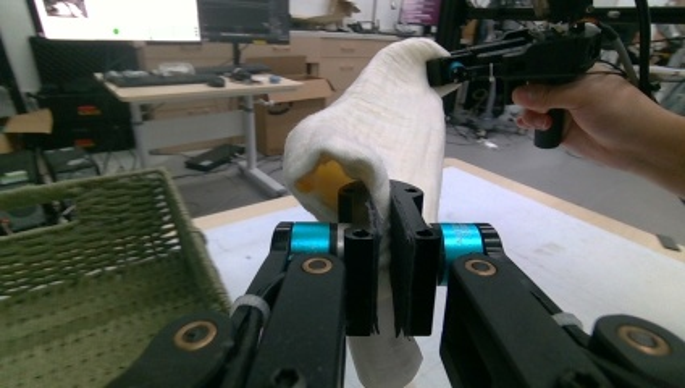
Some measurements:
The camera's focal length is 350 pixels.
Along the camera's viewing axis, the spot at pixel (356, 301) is 0.3 feet out.
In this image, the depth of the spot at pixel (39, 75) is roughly 8.0 feet.
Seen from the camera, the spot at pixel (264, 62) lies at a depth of 8.2 feet.
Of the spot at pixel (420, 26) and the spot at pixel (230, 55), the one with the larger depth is the spot at pixel (420, 26).
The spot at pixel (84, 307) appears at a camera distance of 1.1 feet.
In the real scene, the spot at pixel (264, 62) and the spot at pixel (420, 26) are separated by 6.8 feet, point to point.
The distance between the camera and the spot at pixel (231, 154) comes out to 8.0 feet.
